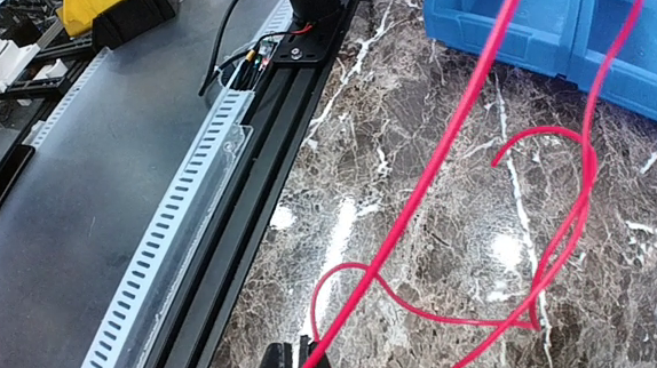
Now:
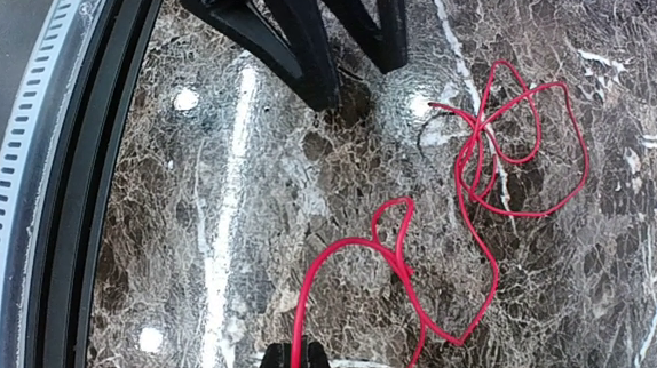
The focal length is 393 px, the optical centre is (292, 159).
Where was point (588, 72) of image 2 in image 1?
[632, 240]
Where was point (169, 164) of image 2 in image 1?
[290, 291]
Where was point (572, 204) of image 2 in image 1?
[603, 352]
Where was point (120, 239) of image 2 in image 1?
[238, 340]
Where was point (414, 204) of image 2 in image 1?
[475, 345]
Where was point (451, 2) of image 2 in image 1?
[526, 183]
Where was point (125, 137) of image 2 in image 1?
[255, 263]
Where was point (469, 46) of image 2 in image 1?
[536, 221]
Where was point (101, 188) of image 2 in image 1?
[228, 297]
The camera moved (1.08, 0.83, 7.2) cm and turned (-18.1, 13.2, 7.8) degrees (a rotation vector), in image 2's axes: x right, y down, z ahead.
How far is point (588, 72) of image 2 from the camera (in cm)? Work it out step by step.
In image 1: (632, 240)
Lens distortion: too large to triangulate
Depth by eye ≈ 19.9 cm
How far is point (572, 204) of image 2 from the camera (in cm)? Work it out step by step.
In image 1: (603, 352)
Lens distortion: too large to triangulate
Depth by eye ≈ 18.1 cm
